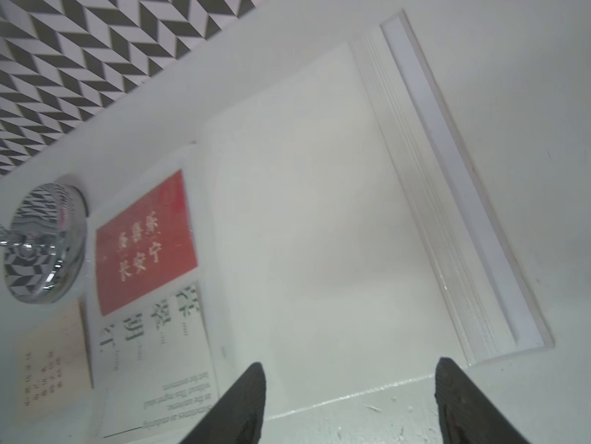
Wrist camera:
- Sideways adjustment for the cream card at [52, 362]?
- Maybe 33.8 centimetres left.
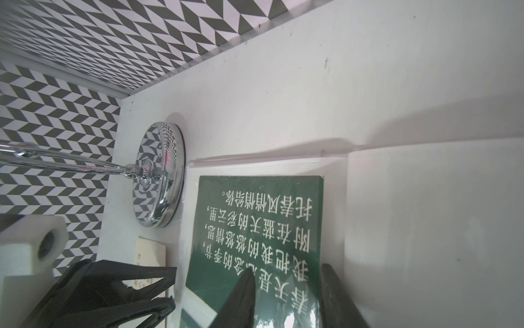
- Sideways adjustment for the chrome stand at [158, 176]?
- Maybe 15.8 centimetres left.
